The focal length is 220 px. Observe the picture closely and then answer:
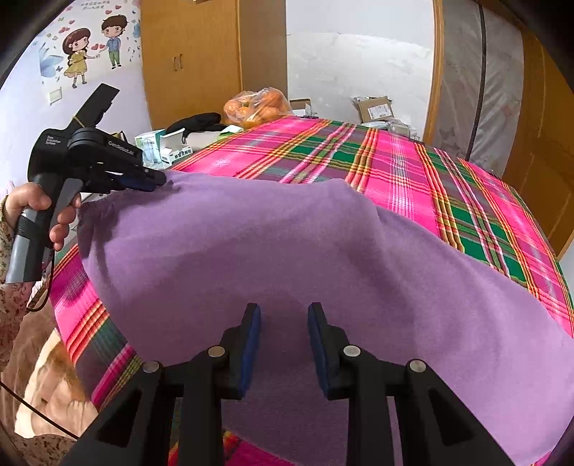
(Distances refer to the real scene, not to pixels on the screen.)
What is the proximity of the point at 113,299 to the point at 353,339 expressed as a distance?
0.183 metres

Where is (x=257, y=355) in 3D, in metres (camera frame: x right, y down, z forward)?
(-0.016, 0.059, 0.115)

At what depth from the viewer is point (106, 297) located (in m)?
0.138

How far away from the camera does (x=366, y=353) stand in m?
0.075

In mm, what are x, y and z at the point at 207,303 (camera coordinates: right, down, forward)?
(-52, 35, 138)

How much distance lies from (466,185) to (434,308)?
1.131 feet

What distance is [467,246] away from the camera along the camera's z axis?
0.603 feet

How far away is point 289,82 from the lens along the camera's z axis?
1.199 meters

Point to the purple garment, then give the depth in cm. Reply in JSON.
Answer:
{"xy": [287, 258], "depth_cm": 16.3}

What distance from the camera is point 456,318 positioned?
116 millimetres

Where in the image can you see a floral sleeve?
(9,305)

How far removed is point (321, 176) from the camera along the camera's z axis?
28.4 centimetres

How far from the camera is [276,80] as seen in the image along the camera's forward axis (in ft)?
3.548

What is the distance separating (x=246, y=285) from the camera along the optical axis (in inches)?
5.80

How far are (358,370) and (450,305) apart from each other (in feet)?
0.364

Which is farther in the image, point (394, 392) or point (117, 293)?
point (117, 293)

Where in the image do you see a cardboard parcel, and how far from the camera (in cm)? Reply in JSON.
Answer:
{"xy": [377, 108], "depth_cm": 99.1}

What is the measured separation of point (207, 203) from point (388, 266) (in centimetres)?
18.0

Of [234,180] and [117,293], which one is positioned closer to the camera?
[117,293]

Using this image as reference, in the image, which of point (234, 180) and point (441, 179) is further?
point (441, 179)
